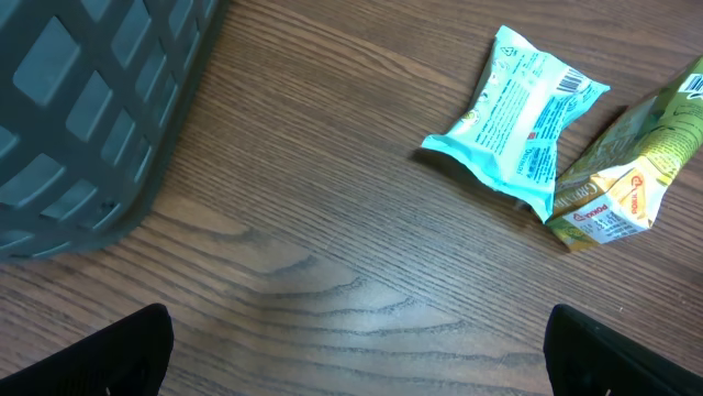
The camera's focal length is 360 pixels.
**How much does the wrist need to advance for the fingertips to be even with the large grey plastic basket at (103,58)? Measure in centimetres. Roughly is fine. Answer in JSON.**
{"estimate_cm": 6}

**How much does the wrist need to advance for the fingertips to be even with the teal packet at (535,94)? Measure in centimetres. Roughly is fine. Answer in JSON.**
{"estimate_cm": 17}

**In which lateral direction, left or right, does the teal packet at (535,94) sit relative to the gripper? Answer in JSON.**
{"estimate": "right"}

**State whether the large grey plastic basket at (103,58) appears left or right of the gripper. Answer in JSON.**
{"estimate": "left"}

